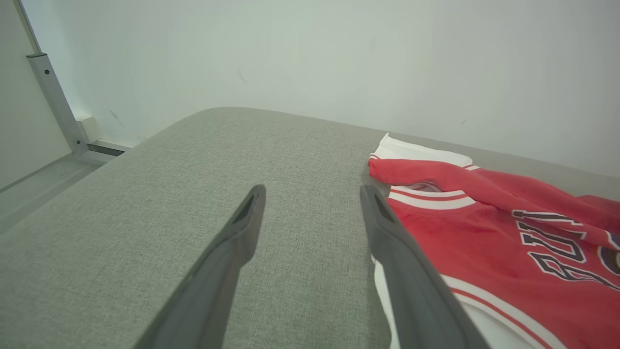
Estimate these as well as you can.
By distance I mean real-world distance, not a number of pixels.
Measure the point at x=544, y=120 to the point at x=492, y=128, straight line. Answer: around 12.0 cm
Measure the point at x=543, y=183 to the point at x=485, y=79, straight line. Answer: around 38.7 cm
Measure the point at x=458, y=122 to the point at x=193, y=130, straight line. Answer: around 61.5 cm
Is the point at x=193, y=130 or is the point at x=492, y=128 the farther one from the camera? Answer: the point at x=492, y=128
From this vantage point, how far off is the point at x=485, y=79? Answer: around 53.5 cm
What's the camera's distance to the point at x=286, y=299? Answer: around 17.9 cm
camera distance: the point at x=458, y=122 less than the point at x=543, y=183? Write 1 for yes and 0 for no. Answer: 0
